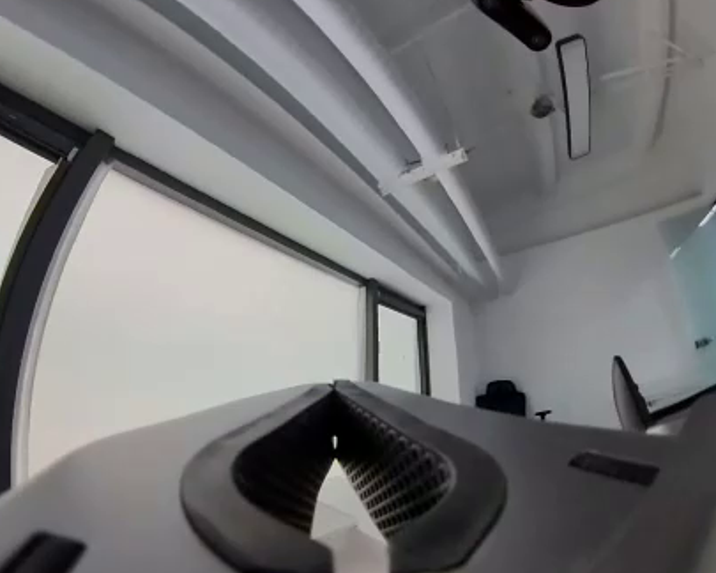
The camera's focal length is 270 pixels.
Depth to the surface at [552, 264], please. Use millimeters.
2782 mm.
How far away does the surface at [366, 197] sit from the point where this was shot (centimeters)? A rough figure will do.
137 cm.
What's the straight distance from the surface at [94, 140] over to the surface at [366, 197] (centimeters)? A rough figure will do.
123 cm.
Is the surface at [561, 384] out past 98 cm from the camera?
Yes.
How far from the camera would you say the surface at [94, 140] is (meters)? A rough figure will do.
0.56 m.
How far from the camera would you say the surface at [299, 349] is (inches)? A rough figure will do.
52 in.
